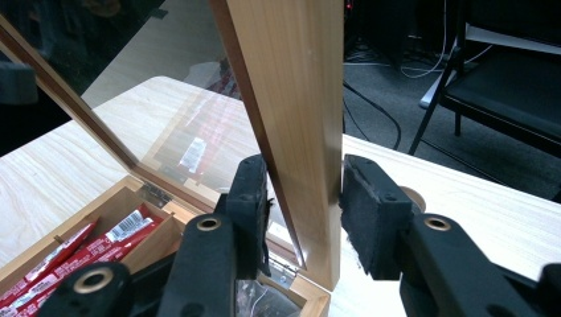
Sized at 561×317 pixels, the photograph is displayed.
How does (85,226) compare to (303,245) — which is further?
(85,226)

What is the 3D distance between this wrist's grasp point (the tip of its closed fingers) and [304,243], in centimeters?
4.8

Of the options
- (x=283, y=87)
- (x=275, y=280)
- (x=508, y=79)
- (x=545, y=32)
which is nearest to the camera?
(x=283, y=87)

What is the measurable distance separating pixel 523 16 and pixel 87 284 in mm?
993

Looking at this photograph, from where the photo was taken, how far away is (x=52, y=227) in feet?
1.121

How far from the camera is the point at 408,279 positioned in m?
0.070

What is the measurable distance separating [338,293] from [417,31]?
6.868ft

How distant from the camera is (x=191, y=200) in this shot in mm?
256

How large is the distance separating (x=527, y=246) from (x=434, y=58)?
1906mm

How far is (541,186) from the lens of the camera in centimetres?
113.8

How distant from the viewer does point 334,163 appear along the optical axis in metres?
0.087

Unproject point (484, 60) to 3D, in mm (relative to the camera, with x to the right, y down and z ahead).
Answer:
(733, -352, 1020)

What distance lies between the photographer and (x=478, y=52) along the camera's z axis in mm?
1694

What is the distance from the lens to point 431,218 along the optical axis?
0.229ft

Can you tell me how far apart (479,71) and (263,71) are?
1.147 metres

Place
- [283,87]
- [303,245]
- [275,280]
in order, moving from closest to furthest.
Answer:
[283,87]
[303,245]
[275,280]

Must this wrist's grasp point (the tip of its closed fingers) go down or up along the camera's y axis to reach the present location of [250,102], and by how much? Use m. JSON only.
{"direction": "up", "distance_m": 0.022}

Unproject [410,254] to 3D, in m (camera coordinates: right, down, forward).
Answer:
(0.031, 0.023, 0.068)

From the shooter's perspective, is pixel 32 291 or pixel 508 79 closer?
pixel 32 291

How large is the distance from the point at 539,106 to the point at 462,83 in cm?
20.5

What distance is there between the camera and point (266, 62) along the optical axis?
0.068m

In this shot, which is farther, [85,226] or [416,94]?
[416,94]

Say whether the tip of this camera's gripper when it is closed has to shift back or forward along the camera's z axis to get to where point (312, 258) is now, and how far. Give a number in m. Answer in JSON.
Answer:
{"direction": "forward", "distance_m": 0.045}

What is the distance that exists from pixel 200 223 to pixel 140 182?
24.7 centimetres

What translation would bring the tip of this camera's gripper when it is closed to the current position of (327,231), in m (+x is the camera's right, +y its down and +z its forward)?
(0.010, 0.022, 0.001)

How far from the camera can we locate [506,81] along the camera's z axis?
2.971 feet

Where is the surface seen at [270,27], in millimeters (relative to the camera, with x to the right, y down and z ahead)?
(-2, -28, 61)
